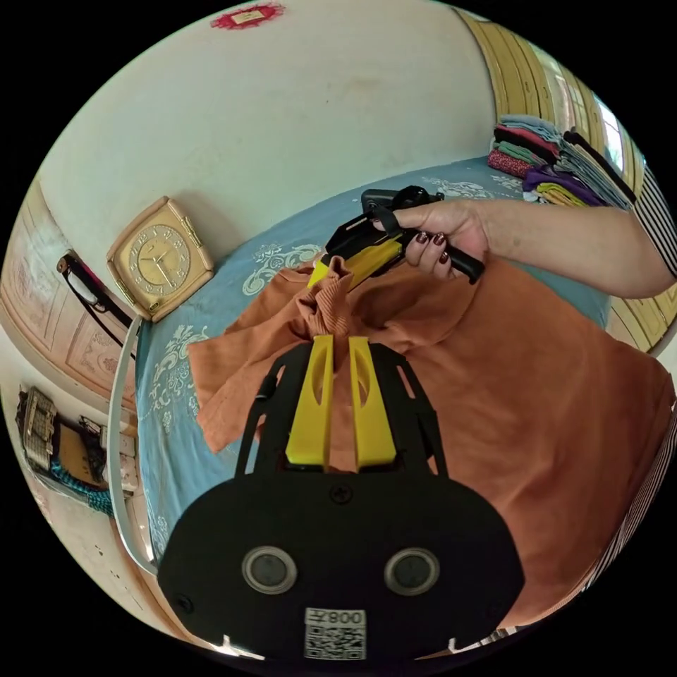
Operator: Does point (473, 254) lie farther from the camera than point (273, 267)? (Y/N)
Robot: N.
Operator: Along the viewing direction, how far away is point (513, 371)?
Robot: 21.8cm.
Operator: how far between point (473, 254) and point (178, 348)
Robot: 69.2cm.
Operator: Which of point (412, 409) and point (178, 348) is the camera farther from?
Robot: Point (178, 348).
Operator: How far apart are point (513, 371) and point (199, 215) in real space, point to point?
Robot: 95.6cm.
Operator: So how far is point (412, 409) from point (398, 169)?
Robot: 108.6cm.
Operator: Need the farther of point (199, 215) and point (398, 169) from the camera.
Robot: Point (398, 169).
